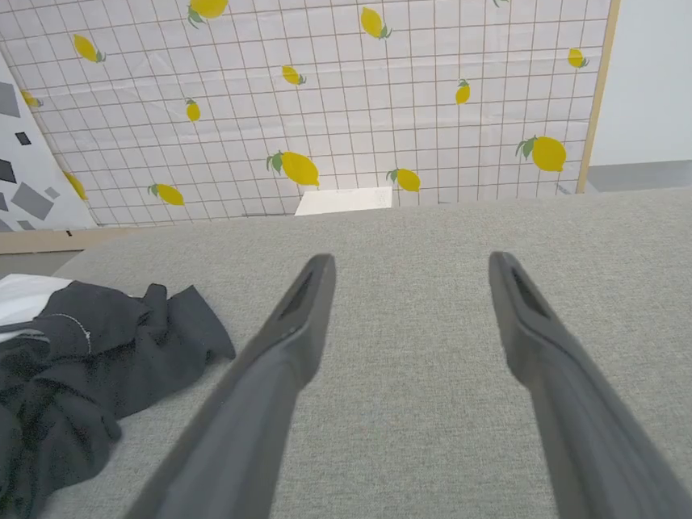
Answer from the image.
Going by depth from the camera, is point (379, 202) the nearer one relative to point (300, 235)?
No.
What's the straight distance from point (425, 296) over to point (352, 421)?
11.7 cm.
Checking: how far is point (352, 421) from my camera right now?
24.9 cm.
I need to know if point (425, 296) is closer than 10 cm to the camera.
No.
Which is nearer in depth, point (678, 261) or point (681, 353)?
Point (681, 353).
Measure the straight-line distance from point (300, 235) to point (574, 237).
27.7 cm.
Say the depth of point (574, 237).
35.4 cm.
